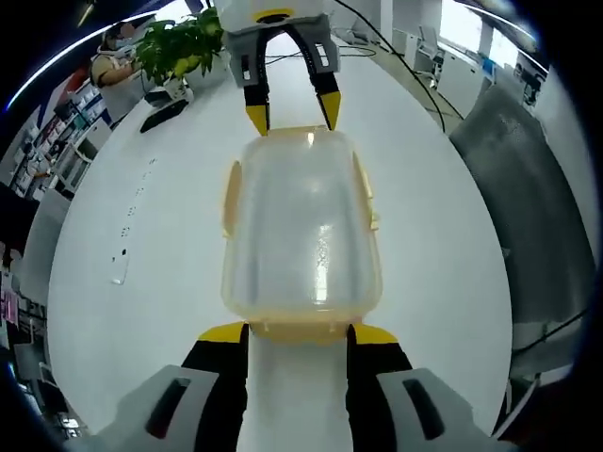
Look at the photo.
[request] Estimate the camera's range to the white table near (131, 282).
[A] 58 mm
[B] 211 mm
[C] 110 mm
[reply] [B]
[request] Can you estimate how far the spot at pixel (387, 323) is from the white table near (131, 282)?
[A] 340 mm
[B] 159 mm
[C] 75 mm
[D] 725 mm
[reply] [A]
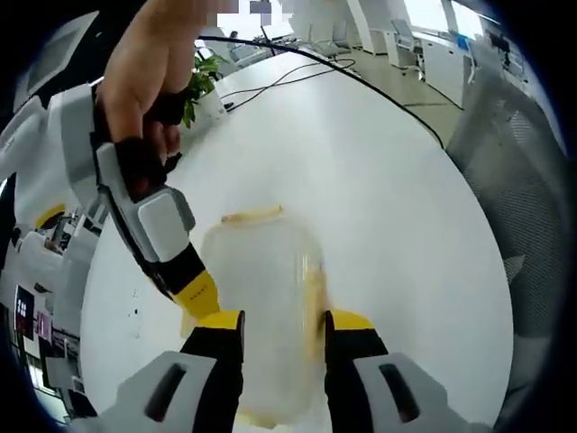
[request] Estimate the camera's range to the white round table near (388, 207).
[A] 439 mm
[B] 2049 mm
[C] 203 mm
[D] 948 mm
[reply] [C]
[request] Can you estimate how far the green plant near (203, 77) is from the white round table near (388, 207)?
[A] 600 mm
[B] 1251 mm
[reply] [A]
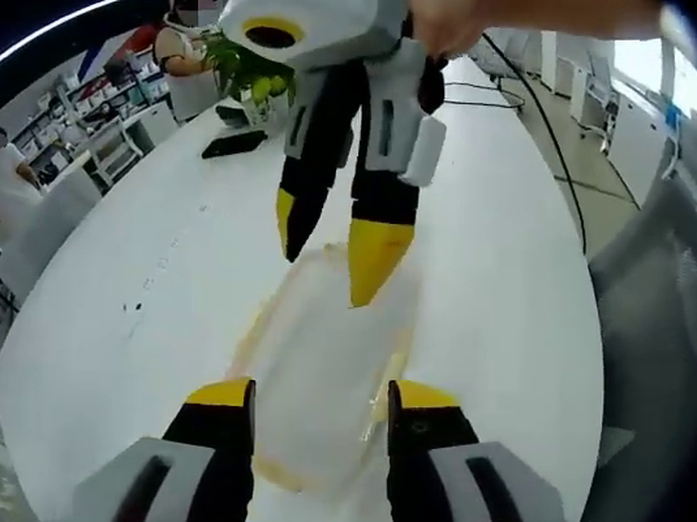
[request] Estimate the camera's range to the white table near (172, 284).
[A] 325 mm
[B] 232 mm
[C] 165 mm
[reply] [A]
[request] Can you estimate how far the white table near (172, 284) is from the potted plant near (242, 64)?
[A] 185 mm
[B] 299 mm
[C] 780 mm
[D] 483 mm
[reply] [D]
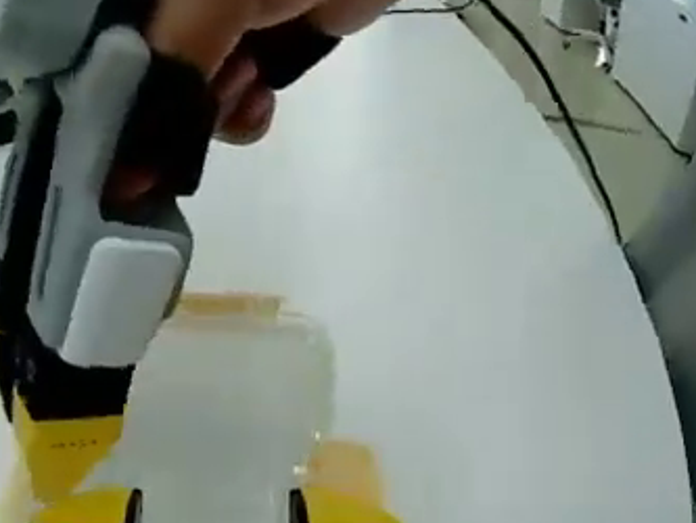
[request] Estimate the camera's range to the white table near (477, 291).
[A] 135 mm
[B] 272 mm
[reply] [B]
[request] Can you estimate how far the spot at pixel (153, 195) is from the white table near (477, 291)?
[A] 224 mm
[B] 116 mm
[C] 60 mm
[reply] [A]
